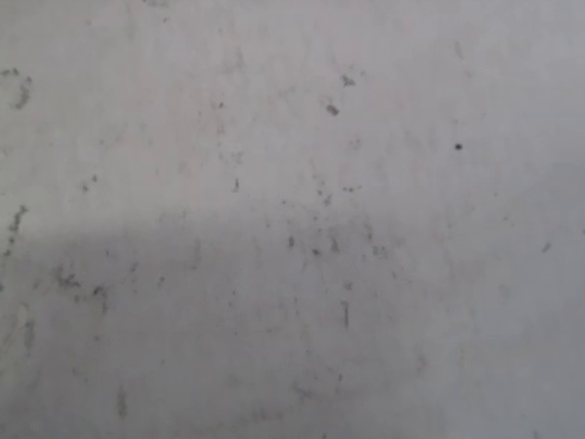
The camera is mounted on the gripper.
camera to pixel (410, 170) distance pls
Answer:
5.6 inches
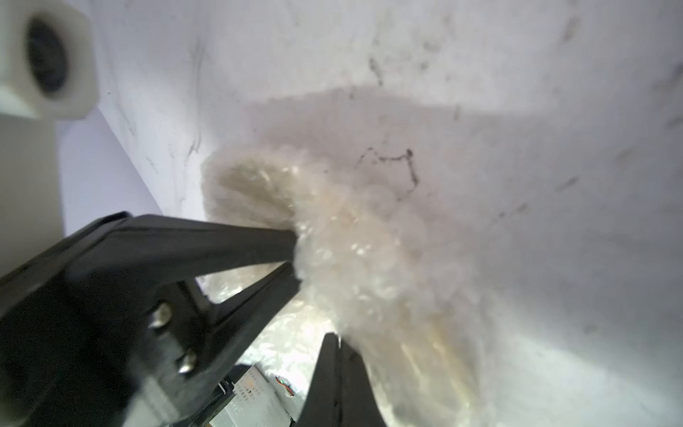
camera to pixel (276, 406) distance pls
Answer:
27.4 inches
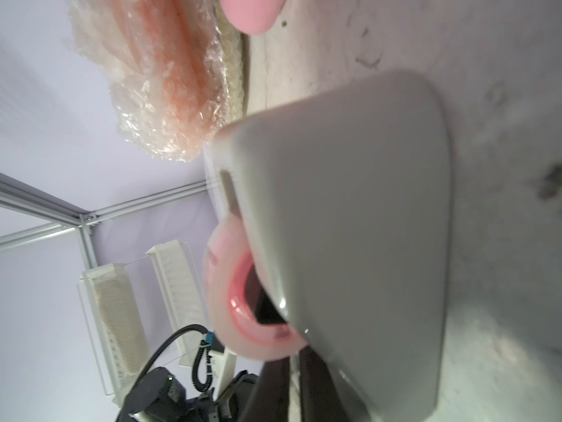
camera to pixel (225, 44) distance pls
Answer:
5.3 inches
